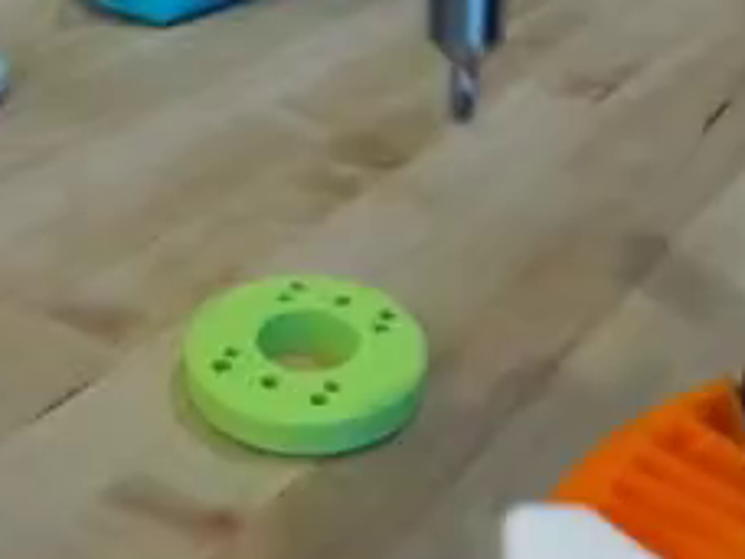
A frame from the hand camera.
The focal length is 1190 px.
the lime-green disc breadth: 87 mm
